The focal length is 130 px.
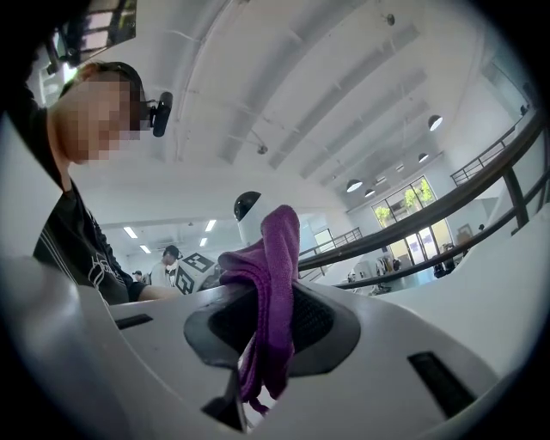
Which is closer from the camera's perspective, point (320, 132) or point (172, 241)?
point (320, 132)

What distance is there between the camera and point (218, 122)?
83.98 inches

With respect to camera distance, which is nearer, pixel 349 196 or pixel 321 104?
pixel 321 104

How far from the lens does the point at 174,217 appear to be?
211.5 centimetres

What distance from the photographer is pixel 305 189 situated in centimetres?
521.3

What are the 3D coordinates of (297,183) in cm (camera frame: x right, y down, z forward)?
(86.9, -133.8, 498.4)

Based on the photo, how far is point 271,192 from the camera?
12.972 ft

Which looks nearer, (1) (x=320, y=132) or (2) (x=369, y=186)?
(1) (x=320, y=132)

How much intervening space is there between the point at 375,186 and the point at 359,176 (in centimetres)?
110.1

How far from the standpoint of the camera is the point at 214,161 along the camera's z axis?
9.710ft

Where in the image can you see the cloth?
(273, 283)

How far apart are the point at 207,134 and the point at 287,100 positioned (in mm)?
1868

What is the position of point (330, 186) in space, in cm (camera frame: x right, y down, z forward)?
(285.9, -159.6, 640.9)

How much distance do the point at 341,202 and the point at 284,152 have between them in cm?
517.0

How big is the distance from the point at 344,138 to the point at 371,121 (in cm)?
107.1

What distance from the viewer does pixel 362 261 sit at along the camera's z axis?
6.262 metres

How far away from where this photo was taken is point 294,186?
4794 mm

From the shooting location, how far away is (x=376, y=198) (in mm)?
5897
